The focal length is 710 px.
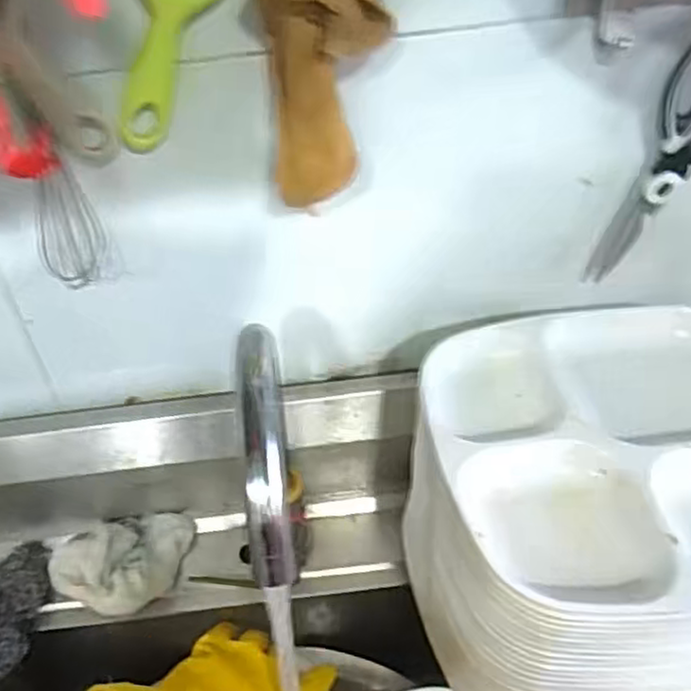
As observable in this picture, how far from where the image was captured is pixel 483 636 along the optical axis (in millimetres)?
471

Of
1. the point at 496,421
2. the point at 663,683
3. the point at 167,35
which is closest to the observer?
the point at 167,35

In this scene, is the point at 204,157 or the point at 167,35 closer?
the point at 167,35

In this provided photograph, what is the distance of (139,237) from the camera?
51.2 centimetres

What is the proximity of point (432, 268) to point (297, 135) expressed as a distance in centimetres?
20.2

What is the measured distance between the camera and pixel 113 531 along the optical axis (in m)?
0.618

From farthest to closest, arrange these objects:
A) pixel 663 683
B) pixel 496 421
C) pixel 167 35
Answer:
pixel 496 421
pixel 663 683
pixel 167 35

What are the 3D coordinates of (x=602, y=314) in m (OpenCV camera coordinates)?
(0.194, -0.022, 0.569)

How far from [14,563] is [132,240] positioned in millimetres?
324

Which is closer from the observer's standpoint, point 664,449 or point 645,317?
point 664,449

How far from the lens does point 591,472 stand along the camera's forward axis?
47.3cm

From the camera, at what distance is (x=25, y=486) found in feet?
2.128

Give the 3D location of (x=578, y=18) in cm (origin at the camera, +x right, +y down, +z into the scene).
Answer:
(13.7, -19.4, 46.1)

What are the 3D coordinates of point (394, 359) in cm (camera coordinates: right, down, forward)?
(4.2, 1.4, 63.9)

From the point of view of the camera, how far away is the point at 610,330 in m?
0.558

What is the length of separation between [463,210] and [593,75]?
0.387ft

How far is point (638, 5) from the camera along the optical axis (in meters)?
0.464

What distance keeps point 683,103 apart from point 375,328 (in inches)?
10.47

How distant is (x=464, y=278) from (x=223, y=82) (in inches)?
10.08

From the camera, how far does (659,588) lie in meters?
0.420

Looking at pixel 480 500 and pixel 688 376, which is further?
pixel 688 376

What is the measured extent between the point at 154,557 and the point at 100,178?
340 mm

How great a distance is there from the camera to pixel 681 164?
528 mm
